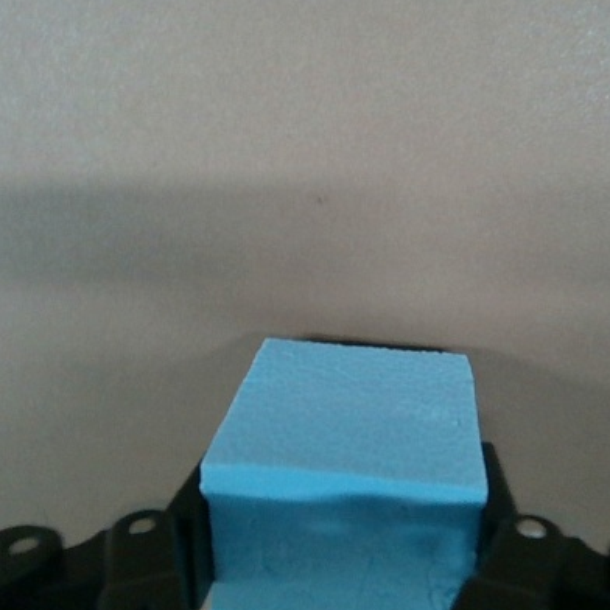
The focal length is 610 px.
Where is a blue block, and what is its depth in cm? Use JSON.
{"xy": [343, 486], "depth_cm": 12.4}
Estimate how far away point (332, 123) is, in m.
0.16
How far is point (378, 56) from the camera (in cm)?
15.6
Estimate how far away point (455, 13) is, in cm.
15.3
